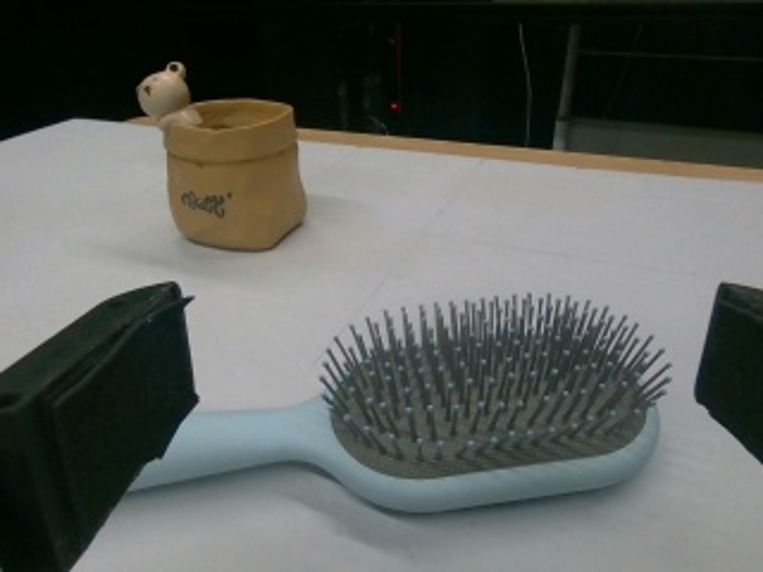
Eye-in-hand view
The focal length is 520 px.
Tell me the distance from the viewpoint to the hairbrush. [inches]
6.5 in

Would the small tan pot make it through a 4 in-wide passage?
yes

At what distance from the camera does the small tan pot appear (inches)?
11.8 in

